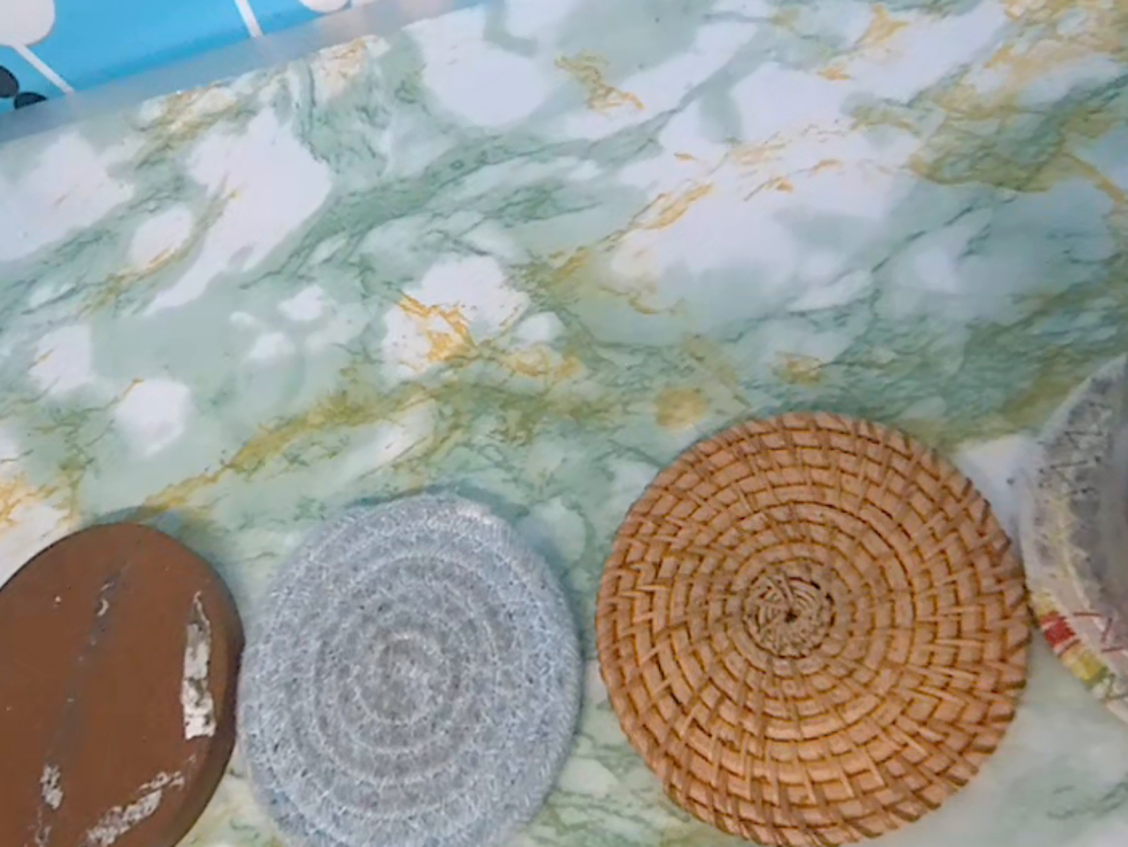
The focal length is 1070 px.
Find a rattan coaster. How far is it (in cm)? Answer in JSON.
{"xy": [805, 590], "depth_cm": 27.8}
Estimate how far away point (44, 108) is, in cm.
51.2
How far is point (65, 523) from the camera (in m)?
0.381
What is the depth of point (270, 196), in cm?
41.2
